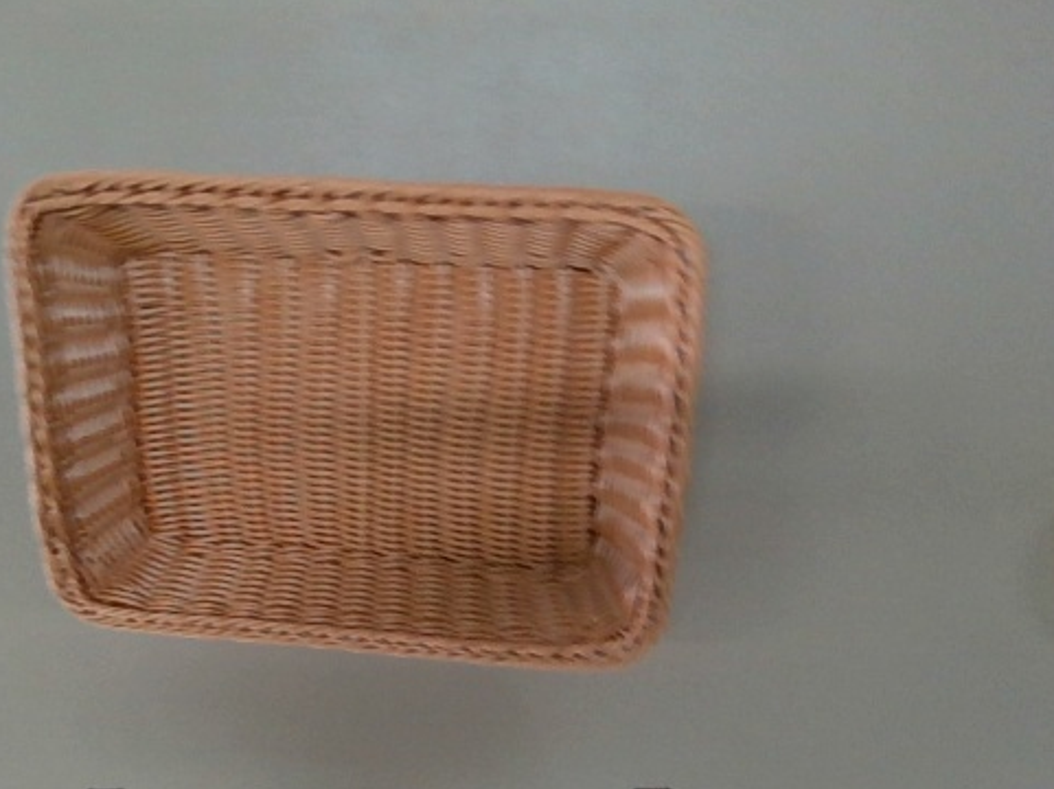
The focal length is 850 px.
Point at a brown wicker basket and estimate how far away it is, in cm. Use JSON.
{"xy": [338, 413], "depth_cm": 49.0}
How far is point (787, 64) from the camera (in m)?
0.421
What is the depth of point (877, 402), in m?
0.463
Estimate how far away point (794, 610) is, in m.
0.501
